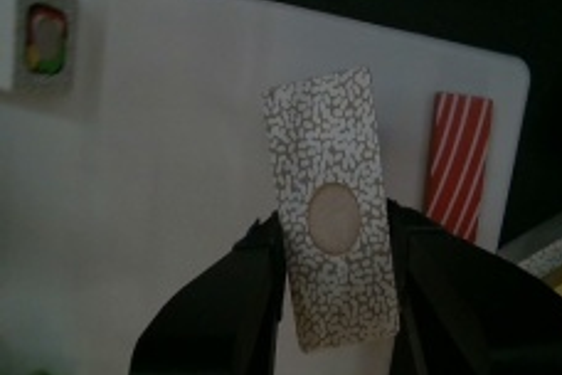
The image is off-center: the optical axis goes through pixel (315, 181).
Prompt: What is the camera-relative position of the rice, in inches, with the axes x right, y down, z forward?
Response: (0.2, 0.3, 5.0)

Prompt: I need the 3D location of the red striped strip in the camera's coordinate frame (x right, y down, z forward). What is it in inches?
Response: (2.8, -0.4, 7.4)

